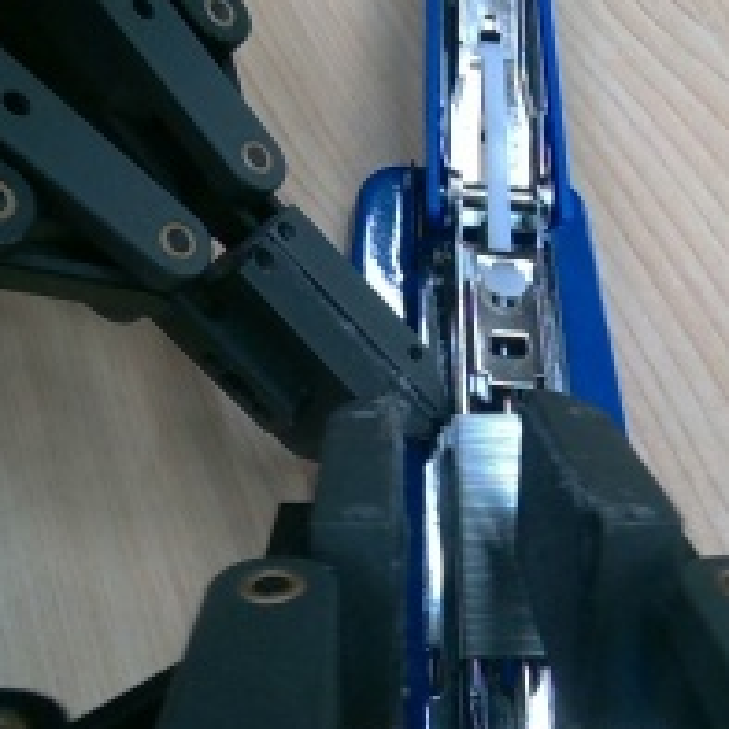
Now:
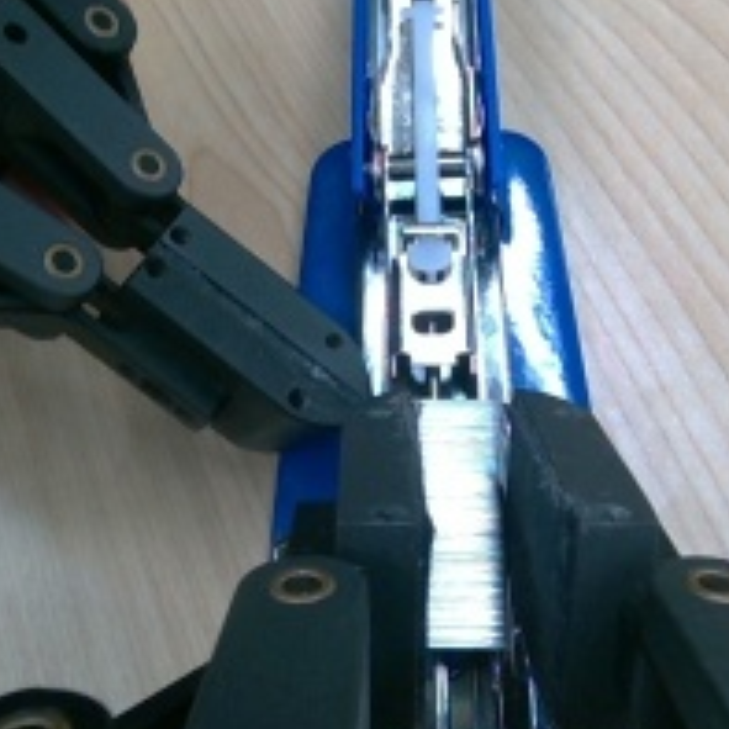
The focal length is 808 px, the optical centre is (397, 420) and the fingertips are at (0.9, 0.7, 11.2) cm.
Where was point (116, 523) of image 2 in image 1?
[140, 526]
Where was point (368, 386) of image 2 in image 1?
[443, 401]
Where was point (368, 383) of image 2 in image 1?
[443, 397]
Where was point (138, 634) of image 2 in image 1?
[162, 643]
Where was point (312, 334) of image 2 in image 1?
[397, 344]
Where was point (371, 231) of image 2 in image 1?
[425, 255]
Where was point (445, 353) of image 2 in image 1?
[521, 377]
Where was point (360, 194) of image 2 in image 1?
[434, 216]
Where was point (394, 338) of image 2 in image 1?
[470, 357]
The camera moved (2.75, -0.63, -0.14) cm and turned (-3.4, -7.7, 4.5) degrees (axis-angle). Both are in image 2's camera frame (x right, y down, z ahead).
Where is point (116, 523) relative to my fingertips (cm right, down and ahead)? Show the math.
Match in image 1: (140, 526)
Lens distortion: small
Without the rotation = (140, 526) rotated by (3.4, 7.7, -4.5) degrees = (263, 490)
Disparity in x = 263 - 116 = 147 px
Pixels from centre = 263 - 397 = -134 px
Depth = (focal length * move right - pixels from centre * move ahead) / disparity = (808 * 2.75 - (-134) * (-0.14)) / 147 = (2222 - 18.76) / 147 = 2203.24 / 147 = 15.0 cm
Right of the camera = (x - centre x) * depth / focal length = (116 - 397) * 15.0 / 808 = -5.2 cm
Down from the camera = (y - centre y) * depth / focal length = (523 - 420) * 15.0 / 808 = 1.9 cm
From the fingertips = (right, down, depth) - fingertips = (-5.2, 1.9, 15.0) - (0.9, 0.7, 11.2) = (-6.1, 1.2, 3.8) cm
Would closing now pinch that exact spot? no
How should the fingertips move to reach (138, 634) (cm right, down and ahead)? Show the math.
Match in image 1: (162, 643)
Lens distortion: small
Without the rotation = (162, 643) rotated by (3.4, 7.7, -4.5) degrees = (294, 600)
Disparity in x = 294 - 138 = 156 px
Pixels from centre = 294 - 397 = -103 px
Depth = (focal length * move right - pixels from centre * move ahead) / disparity = (808 * 2.75 - (-103) * (-0.14)) / 156 = (2222 - 14.42) / 156 = 2207.58 / 156 = 14.2 cm
Right of the camera = (x - centre x) * depth / focal length = (138 - 397) * 14.2 / 808 = -4.6 cm
Down from the camera = (y - centre y) * depth / focal length = (634 - 420) * 14.2 / 808 = 3.8 cm
From the fingertips = (right, down, depth) - fingertips = (-4.6, 3.8, 14.2) - (0.9, 0.7, 11.2) = (-5.5, 3.1, 3.0) cm
Would closing now pinch that exact spot? no
